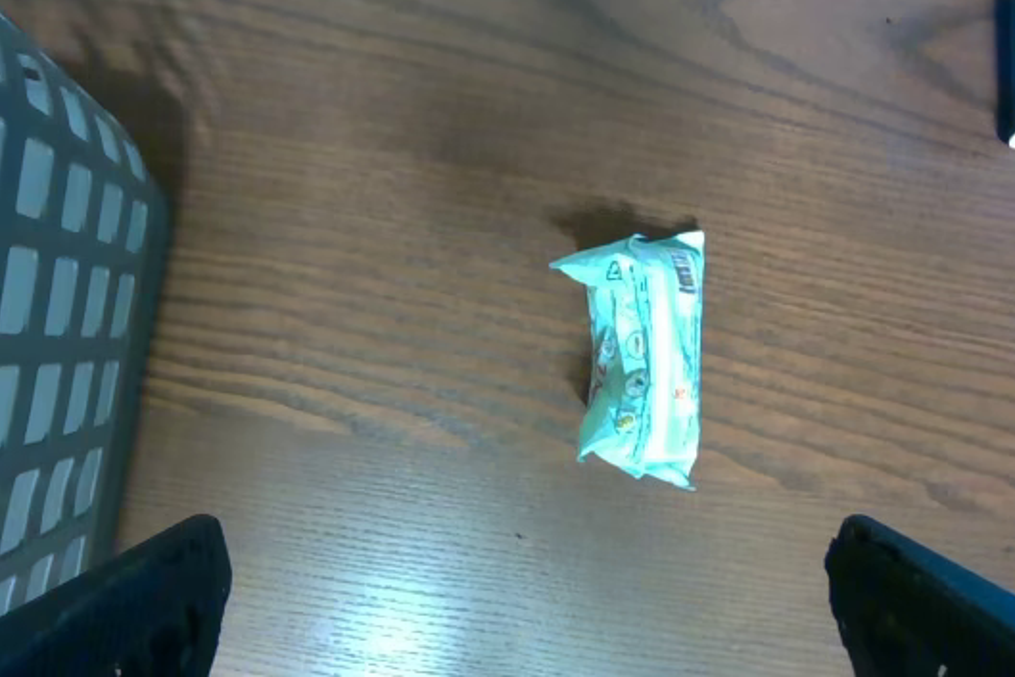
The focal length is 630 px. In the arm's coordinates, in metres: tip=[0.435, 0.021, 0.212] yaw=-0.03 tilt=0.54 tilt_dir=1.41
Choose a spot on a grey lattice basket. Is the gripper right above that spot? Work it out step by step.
Grey lattice basket: at (33, 206)
Going straight down, the gripper lands at: (485, 435)
Offset right in the image ~ -0.141 m
Offset up in the image ~ 0.079 m
Image right, in the arm's axes = (cos(yaw), sin(yaw)) = (cos(-0.03), sin(-0.03)) = (1.000, -0.030)
Image up, in the arm's axes = (-sin(yaw), cos(yaw)) = (0.030, 1.000)
Move = offset right * image right + offset up * image up = -0.141 * (1.000, -0.030) + 0.079 * (0.030, 1.000) = (-0.139, 0.083) m
Target = tip + move = (0.435, 0.021) + (-0.139, 0.083) = (0.296, 0.104) m
Distance to move = sqrt((-0.139)**2 + 0.083**2) = 0.162 m
Lined up (within 0.02 m)? 0.162 >= 0.02, so no
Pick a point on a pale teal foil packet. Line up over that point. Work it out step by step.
Pale teal foil packet: at (639, 273)
Going straight down, the gripper lands at: (485, 435)
Offset right in the image ~ 0.068 m
Offset up in the image ~ 0.077 m
Image right, in the arm's axes = (cos(yaw), sin(yaw)) = (cos(-0.03), sin(-0.03)) = (1.000, -0.030)
Image up, in the arm's axes = (-sin(yaw), cos(yaw)) = (0.030, 1.000)
Move = offset right * image right + offset up * image up = 0.068 * (1.000, -0.030) + 0.077 * (0.030, 1.000) = (0.070, 0.075) m
Target = tip + move = (0.435, 0.021) + (0.070, 0.075) = (0.505, 0.096) m
Distance to move = sqrt(0.070**2 + 0.075**2) = 0.103 m
Already lined up (within 0.02 m)? 0.103 >= 0.02, so no
